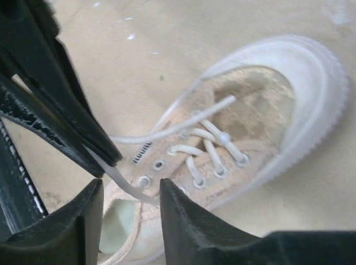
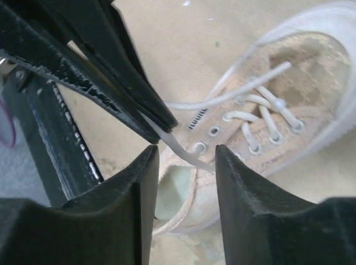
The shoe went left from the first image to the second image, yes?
No.
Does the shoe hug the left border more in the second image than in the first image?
No.
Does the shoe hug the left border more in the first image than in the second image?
Yes.
